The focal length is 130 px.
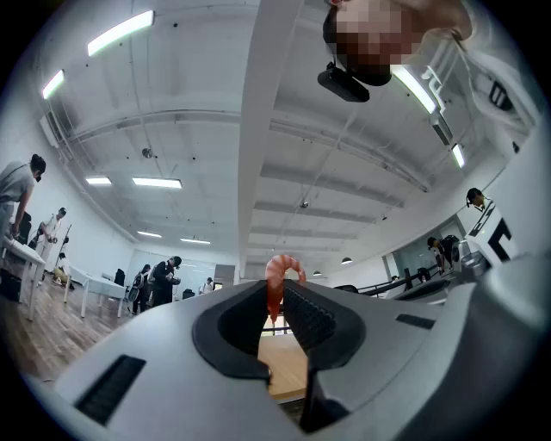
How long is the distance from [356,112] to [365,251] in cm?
600.1

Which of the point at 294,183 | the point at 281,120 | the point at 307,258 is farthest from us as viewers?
the point at 307,258

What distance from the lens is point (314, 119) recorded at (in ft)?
5.902

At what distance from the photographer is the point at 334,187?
127.94 inches

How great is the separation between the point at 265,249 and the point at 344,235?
4048 millimetres

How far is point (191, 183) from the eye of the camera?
3135mm

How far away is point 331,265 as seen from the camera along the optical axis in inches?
263.61

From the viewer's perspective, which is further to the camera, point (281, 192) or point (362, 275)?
point (362, 275)

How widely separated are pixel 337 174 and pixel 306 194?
3.122 feet

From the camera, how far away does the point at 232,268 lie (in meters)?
5.546

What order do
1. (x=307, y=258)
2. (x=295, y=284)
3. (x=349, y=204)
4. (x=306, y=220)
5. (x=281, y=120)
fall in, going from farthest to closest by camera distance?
(x=307, y=258) > (x=306, y=220) > (x=349, y=204) > (x=281, y=120) > (x=295, y=284)

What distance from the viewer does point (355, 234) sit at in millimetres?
6137

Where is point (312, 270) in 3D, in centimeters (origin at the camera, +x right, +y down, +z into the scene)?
(228.9, 320.0, 747.1)

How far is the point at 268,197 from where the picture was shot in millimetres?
3796

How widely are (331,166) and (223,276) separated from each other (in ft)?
18.789

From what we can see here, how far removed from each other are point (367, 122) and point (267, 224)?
4.274 m

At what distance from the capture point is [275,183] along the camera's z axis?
3.354 m

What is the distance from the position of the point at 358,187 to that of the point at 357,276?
4641mm

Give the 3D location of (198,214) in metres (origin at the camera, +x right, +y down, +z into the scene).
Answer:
(-2.759, -0.166, 4.331)

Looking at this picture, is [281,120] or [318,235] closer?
[281,120]

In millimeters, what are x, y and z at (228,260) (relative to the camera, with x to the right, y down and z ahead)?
(-2102, 1921, 5616)

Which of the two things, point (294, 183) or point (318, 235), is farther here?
point (318, 235)

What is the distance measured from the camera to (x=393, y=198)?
3.778 meters
